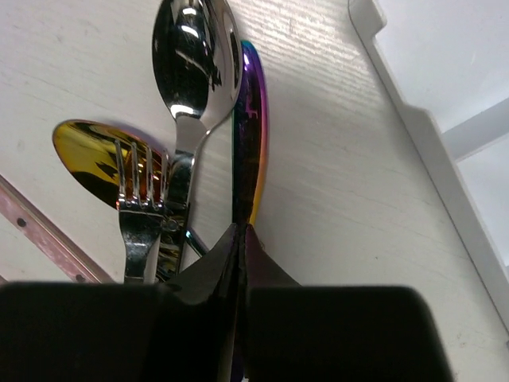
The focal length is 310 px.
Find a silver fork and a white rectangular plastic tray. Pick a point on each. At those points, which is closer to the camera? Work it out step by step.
Silver fork: pixel (140, 216), depth ≈ 16.0 cm
White rectangular plastic tray: pixel (439, 52), depth ≈ 13.1 cm
Depths: 13.1 < 16.0
Answer: white rectangular plastic tray
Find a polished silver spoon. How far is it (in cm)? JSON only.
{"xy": [196, 52], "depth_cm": 12.9}
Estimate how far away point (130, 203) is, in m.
0.156
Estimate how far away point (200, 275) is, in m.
0.085
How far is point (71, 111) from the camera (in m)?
0.159
